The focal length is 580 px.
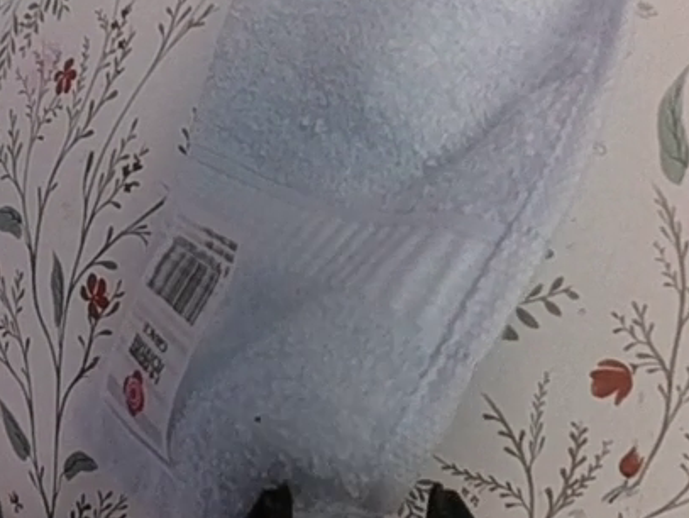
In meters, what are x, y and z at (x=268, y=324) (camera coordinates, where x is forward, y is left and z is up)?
(0.159, 0.021, -0.018)

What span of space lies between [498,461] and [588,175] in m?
0.08

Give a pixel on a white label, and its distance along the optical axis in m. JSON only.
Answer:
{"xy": [168, 332], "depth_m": 0.186}

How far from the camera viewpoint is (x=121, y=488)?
0.20 m

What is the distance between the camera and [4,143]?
22.6 cm

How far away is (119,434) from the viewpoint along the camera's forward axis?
0.20 m

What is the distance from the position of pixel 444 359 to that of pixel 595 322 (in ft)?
0.15

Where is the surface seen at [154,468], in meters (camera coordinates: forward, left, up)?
(0.195, 0.069, -0.077)

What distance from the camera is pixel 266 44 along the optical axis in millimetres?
161

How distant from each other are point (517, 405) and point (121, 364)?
0.14 metres

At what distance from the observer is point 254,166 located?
164 mm

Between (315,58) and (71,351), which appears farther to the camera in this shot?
(71,351)

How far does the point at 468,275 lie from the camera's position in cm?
12.5

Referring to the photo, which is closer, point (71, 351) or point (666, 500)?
point (666, 500)

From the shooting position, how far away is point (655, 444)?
136 millimetres

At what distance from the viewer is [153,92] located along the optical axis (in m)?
0.19

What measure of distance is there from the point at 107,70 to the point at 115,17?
0.02 meters

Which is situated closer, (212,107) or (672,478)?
(672,478)
